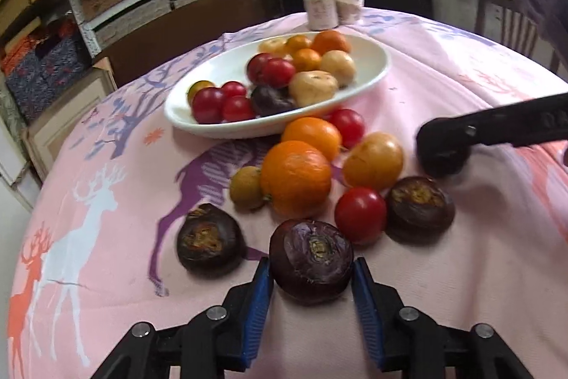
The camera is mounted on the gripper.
What's the actual width across the dark passion fruit seen at 310,254? (Unit: mm)
38
What's the z-distance of the white plate from the camera? (Unit: mm)
256
Camera-to-dark purple fruit seen at 210,241 range? (Unit: mm)
136
